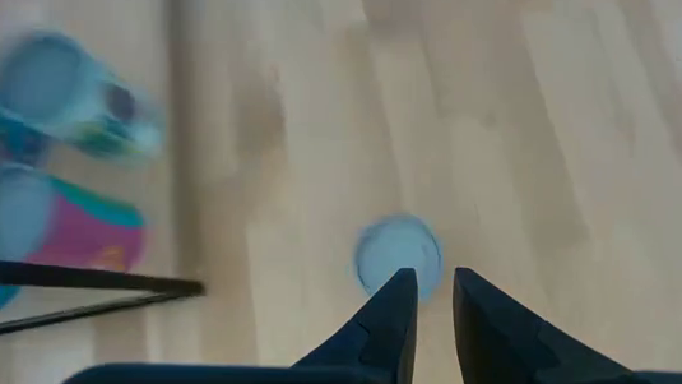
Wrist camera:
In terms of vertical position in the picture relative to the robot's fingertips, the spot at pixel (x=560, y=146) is further up.
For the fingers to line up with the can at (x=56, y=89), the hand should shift 0.228 m left.
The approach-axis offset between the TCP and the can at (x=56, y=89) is 0.177 m.
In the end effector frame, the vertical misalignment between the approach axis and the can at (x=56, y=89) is 0.041 m up.
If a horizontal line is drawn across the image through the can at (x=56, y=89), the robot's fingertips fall below it.
